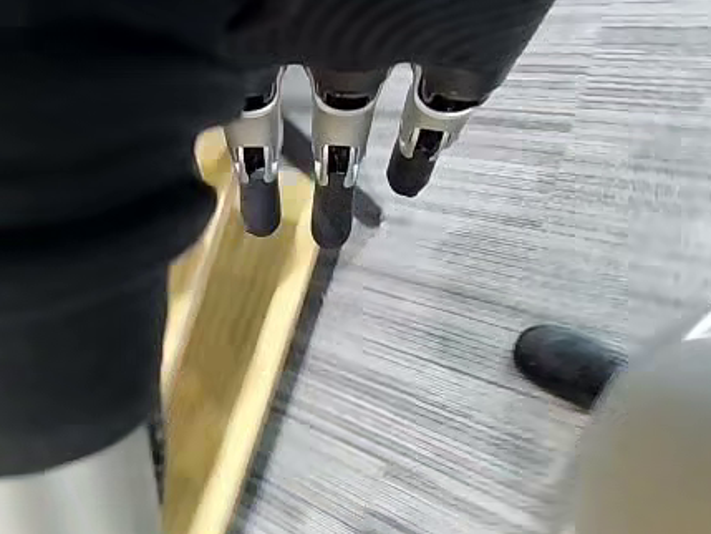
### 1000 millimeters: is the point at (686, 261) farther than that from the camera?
no

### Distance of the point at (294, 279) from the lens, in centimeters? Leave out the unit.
56.7

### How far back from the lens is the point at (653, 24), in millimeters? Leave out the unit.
569

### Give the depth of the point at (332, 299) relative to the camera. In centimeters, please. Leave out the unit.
64.6

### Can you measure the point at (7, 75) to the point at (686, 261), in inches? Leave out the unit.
23.4

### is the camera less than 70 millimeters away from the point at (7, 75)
yes

